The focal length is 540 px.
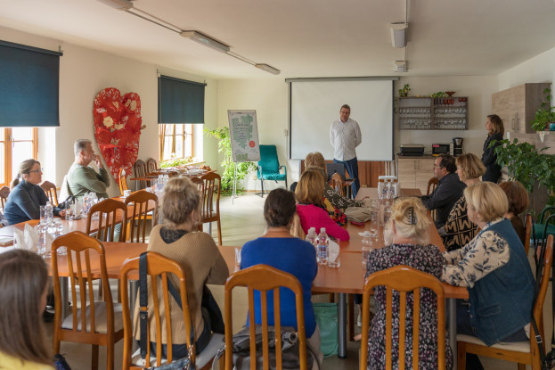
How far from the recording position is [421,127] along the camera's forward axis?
11453mm

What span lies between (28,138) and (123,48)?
1747mm

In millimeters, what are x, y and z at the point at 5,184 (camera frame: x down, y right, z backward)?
(-11, -3211, -6383)

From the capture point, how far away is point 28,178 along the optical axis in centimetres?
471

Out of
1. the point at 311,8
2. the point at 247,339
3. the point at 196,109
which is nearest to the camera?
the point at 247,339

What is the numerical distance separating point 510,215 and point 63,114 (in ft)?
18.1

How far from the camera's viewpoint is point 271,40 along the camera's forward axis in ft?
21.6

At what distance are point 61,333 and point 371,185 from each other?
9.78 metres

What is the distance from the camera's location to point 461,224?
4.01 metres

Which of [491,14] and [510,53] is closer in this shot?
[491,14]

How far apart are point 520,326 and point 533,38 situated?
5.09 meters

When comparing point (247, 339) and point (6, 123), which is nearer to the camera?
point (247, 339)

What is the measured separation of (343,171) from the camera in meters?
7.83

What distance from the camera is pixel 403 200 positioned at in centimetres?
262

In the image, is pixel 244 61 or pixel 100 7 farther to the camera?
pixel 244 61

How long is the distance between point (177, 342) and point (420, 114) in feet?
32.3

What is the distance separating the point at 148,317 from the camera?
2.50 meters

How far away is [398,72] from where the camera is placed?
1070 cm

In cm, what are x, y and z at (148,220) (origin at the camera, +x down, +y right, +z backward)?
(55, -200, -835)

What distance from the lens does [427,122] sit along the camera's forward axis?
11.4 metres

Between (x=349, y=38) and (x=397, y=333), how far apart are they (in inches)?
190

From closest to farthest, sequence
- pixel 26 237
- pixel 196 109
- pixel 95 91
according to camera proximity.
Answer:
pixel 26 237, pixel 95 91, pixel 196 109

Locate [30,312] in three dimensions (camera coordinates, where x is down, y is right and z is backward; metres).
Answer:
(0.32, -0.63, -1.37)
